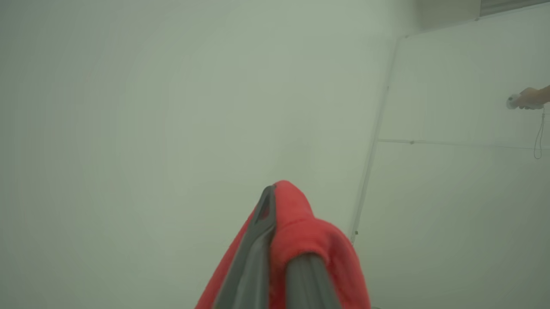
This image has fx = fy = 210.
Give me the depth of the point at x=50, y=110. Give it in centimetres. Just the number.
33.4
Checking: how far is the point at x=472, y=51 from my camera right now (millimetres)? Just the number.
788
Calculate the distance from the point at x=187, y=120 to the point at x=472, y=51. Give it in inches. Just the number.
42.4
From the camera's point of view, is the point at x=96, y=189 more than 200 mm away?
yes
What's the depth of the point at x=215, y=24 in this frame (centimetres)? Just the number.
44.7
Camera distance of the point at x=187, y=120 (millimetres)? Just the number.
453
